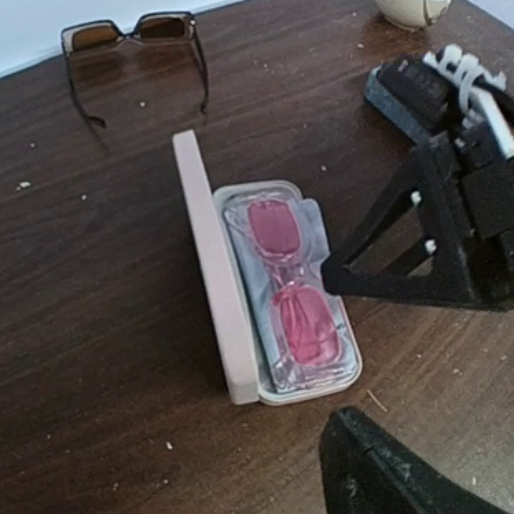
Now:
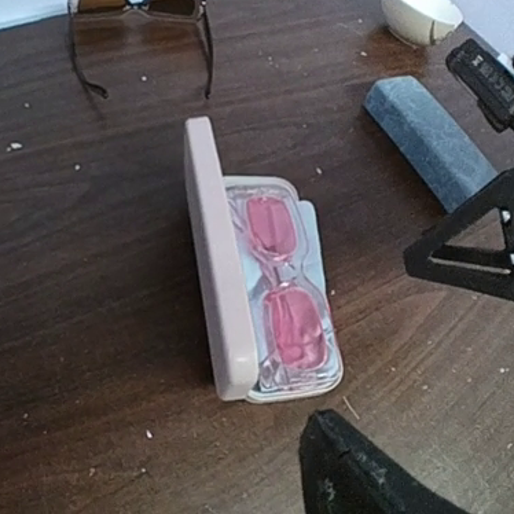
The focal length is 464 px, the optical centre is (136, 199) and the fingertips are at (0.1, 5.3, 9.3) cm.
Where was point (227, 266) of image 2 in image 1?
[218, 275]
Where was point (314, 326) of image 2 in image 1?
[327, 322]
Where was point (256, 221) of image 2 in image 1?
[259, 226]
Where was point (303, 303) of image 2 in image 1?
[313, 300]
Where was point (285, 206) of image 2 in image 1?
[287, 207]
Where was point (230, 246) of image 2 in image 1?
[221, 255]
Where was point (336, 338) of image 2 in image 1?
[353, 332]
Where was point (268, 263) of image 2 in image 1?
[275, 265]
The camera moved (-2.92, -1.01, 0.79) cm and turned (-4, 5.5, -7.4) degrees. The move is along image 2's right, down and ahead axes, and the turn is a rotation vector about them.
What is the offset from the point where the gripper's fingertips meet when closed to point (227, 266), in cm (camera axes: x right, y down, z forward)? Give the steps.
Match in image 1: (218, 275)
Lens distortion: small
Corrected for the turn = (218, 275) rotated by (4, -5.5, 7.4) degrees = (164, 248)
Shift in x = 164 - 227 = -63 px
Pixels from centre = 164 - 136 = 28 px
Depth = (focal length · move right - pixels from centre · move ahead) / shift = (464 · (-2.92) - 28 · 0.79) / (-63) = (-1354.88 - 22.12) / (-63) = -1377 / (-63) = 21.9 cm
Right of the camera = (x - centre x) · depth / focal length = (227 - 136) · 21.9 / 464 = 4.3 cm
Down from the camera = (y - centre y) · depth / focal length = (266 - 199) · 21.9 / 464 = 3.2 cm
From the fingertips = (right, down, depth) - fingertips = (4.3, 3.2, 21.9) - (0.1, 5.3, 9.3) = (4.2, -2.1, 12.6) cm
Between the fingers? no
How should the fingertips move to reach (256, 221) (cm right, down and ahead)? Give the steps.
Match in image 1: (259, 226)
Lens distortion: small
Corrected for the turn = (259, 226) rotated by (4, -5.5, 7.4) degrees = (210, 206)
Shift in x = 210 - 256 = -46 px
Pixels from centre = 210 - 136 = 74 px
Depth = (focal length · move right - pixels from centre · move ahead) / shift = (464 · (-2.92) - 74 · 0.79) / (-46) = (-1354.88 - 58.46) / (-46) = -1413.34 / (-46) = 30.7 cm
Right of the camera ≈ 8.1 cm
Down from the camera ≈ 1.5 cm
From the fingertips = (right, down, depth) - fingertips = (8.1, 1.5, 30.7) - (0.1, 5.3, 9.3) = (8.0, -3.8, 21.4) cm
Between the fingers? no
